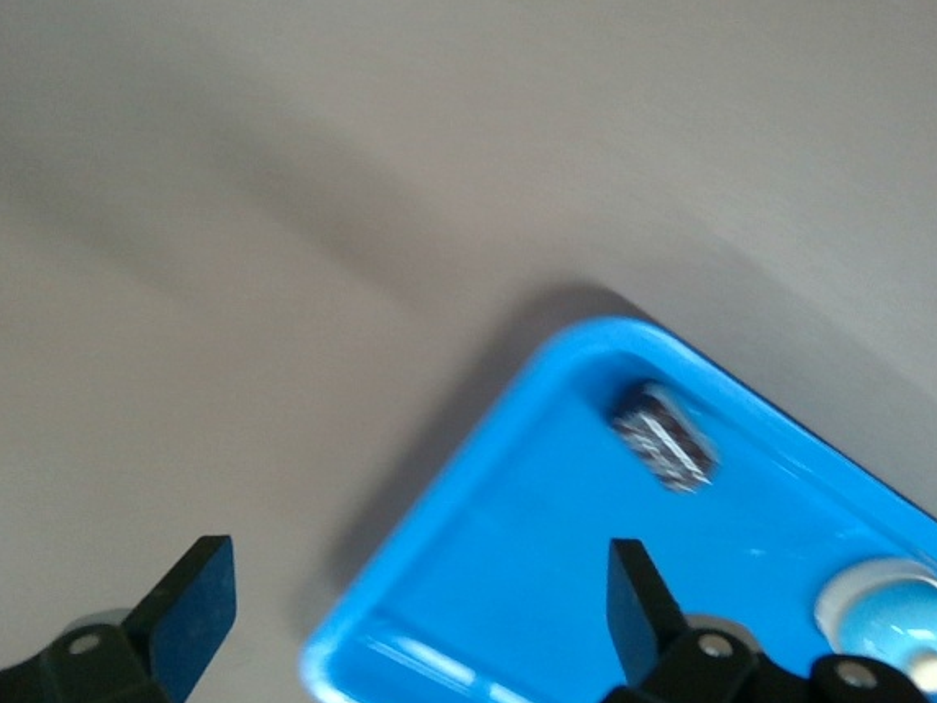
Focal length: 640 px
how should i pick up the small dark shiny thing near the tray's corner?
grip gently, avoid hitting the tray walls
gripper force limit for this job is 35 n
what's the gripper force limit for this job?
the gripper force limit is 35 n.
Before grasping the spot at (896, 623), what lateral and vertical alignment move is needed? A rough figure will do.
right: 22 cm / down: 9 cm
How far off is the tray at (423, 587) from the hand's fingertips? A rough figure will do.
around 18 cm
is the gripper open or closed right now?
it's open
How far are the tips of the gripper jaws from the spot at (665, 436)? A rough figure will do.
around 14 cm
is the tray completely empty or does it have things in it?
it has things in it
